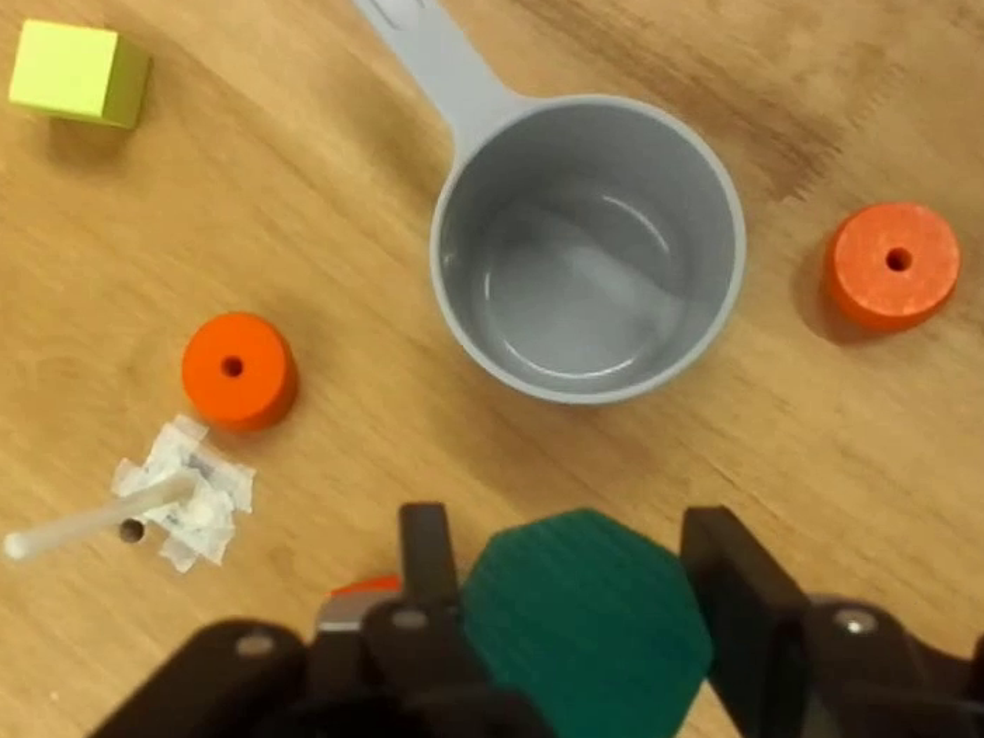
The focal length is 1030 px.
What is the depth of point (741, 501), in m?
0.331
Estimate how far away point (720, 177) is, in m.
0.282
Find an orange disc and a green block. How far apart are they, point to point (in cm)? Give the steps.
Orange disc: pixel (894, 247), depth: about 30.8 cm
Green block: pixel (588, 637), depth: about 15.2 cm
Difference in the image plane: about 15.2 cm
Depth difference = 30.8 - 15.2 = 15.6 cm
Distance = sqrt(difference in the image plane^2 + depth difference^2) = sqrt(15.2^2 + 15.6^2) = 21.8 cm
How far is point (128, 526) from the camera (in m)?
0.361
